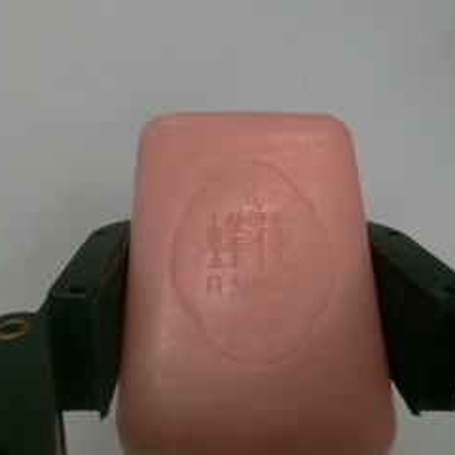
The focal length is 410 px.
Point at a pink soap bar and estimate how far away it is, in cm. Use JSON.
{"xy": [256, 372], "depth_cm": 7.2}
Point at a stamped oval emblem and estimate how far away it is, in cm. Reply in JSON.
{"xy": [253, 264], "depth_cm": 7.8}
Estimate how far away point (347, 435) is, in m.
0.070
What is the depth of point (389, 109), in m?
0.209
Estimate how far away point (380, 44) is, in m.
0.232
